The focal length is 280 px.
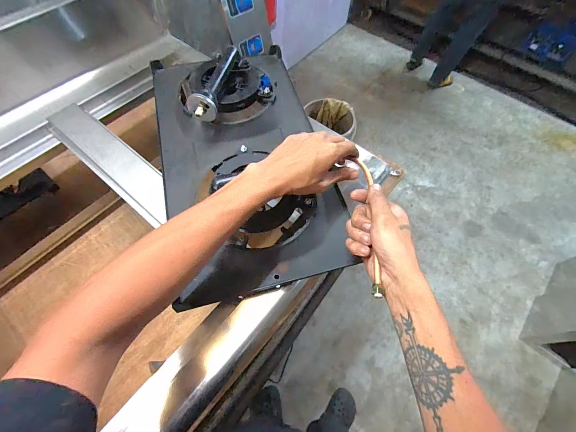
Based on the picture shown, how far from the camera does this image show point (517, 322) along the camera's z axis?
1.362 metres

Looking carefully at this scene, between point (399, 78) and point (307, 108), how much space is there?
3.356 ft

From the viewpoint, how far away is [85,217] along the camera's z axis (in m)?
0.733

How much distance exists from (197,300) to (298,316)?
391 millimetres

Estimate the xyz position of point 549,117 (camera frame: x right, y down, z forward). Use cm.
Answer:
(175.4, -66.2, 191.0)

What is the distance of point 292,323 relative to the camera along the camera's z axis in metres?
0.720

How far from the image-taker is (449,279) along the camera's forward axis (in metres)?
1.465

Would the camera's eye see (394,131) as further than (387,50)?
No

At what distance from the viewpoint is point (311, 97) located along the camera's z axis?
2051mm

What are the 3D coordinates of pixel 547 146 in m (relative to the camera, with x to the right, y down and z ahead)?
(1.660, -0.447, 1.817)

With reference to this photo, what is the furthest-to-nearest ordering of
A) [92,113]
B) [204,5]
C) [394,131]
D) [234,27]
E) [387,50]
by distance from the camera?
[387,50]
[394,131]
[204,5]
[234,27]
[92,113]

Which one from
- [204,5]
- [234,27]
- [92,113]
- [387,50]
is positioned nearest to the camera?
[92,113]

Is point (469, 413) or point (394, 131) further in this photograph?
point (394, 131)

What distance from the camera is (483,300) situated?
139.9 centimetres

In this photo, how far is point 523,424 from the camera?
115.8cm

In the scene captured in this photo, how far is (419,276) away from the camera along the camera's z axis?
1.033 ft

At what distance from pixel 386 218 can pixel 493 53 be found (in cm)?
257.9

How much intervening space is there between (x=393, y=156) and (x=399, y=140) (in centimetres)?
24.7

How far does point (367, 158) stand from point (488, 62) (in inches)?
93.28

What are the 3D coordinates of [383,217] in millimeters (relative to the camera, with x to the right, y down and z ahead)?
(113, 1, 336)

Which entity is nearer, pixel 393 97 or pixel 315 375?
pixel 315 375

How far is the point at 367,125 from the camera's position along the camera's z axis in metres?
1.919

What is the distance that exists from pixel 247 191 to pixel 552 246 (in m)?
1.893
